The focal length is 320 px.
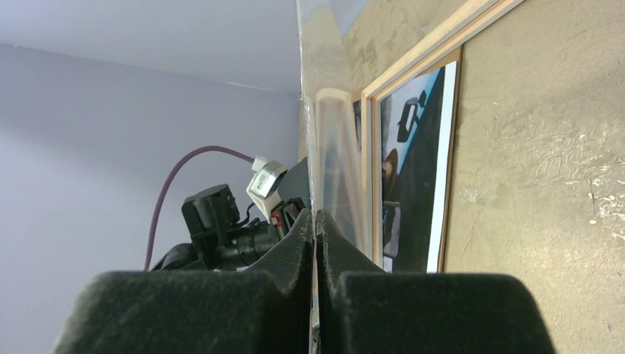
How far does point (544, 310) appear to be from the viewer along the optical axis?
21.8 centimetres

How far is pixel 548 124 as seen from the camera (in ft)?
0.739

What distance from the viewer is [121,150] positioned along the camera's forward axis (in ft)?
2.609

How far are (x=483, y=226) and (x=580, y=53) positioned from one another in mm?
142

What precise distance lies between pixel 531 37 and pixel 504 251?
167mm

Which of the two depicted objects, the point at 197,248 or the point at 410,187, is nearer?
the point at 410,187

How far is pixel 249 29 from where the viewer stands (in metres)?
0.661

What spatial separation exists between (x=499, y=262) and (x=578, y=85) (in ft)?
0.454

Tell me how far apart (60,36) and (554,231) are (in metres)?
0.956

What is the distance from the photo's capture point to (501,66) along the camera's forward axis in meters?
0.267

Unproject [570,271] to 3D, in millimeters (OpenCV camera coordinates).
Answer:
(163, 58, 204)

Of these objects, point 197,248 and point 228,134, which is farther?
point 228,134

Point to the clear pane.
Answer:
(332, 147)

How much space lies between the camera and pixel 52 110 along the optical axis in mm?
756

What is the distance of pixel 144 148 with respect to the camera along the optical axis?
2.670 feet

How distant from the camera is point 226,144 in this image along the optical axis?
88.5cm

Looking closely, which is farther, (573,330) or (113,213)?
(113,213)

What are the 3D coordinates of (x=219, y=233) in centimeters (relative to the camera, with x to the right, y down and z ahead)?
(-13.4, 6.9, 43.2)
